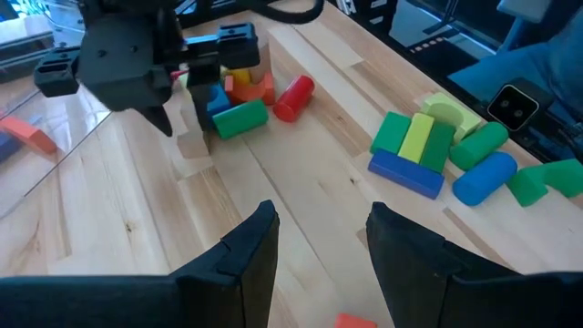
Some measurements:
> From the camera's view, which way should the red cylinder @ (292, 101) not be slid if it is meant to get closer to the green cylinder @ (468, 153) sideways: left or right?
left
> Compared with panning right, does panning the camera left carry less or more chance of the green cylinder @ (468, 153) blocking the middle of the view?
less
